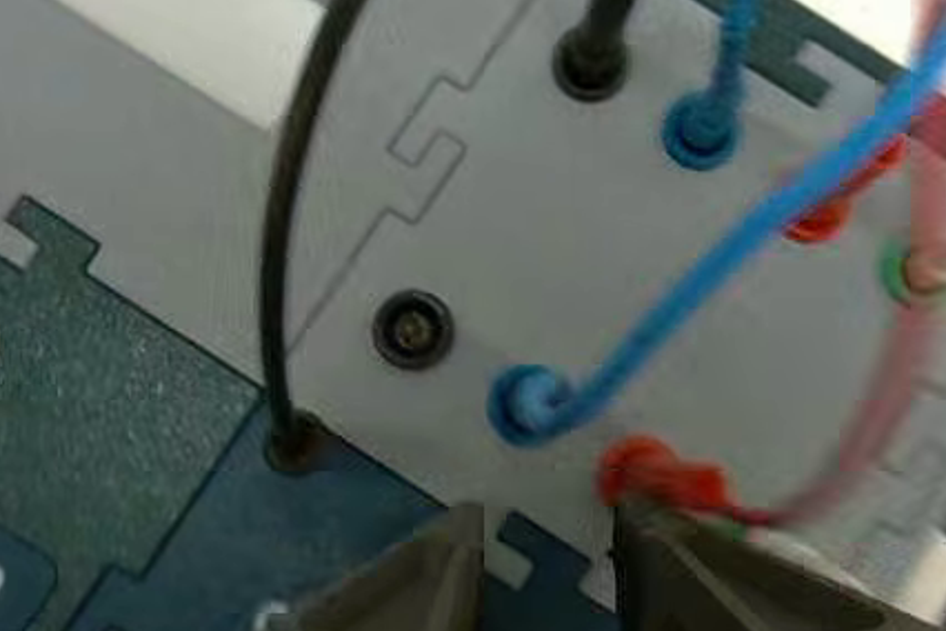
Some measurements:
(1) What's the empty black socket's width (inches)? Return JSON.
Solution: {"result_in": 0.5}
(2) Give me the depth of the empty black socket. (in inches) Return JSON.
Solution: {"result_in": 6.3}
